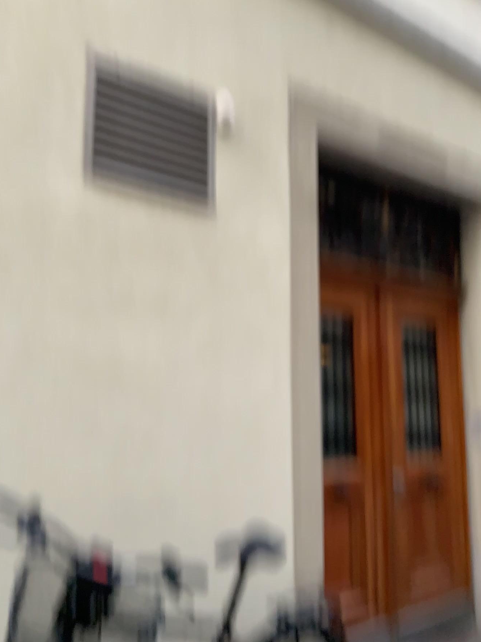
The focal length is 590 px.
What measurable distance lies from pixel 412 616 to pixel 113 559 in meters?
2.24

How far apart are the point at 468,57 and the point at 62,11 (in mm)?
2828

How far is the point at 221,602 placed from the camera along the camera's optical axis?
238 cm

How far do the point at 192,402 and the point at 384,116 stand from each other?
2037 mm

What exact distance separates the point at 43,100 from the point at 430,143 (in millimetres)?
2440

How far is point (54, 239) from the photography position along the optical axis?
6.87ft

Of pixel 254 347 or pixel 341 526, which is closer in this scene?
pixel 254 347

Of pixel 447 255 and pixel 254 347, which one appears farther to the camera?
pixel 447 255

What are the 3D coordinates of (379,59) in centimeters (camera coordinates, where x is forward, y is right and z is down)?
(338, 80, -151)

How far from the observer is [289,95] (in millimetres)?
2896

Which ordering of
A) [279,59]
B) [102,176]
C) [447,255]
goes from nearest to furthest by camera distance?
[102,176]
[279,59]
[447,255]

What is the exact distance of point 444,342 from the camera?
4035 mm

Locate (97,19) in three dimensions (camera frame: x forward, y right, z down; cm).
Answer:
(228, -56, -118)

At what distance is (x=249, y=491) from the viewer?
8.40ft

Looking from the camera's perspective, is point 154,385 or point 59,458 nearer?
point 59,458

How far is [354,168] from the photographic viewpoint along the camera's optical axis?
3.49m

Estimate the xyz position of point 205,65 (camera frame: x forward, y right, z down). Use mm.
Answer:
(2602, -155, -1142)

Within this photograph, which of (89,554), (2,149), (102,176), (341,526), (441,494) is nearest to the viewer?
(89,554)

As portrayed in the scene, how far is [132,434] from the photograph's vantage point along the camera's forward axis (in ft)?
7.33

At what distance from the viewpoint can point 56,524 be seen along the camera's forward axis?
204 centimetres

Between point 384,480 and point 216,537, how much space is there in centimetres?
145

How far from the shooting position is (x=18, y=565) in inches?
61.9

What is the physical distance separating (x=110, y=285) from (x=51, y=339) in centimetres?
31
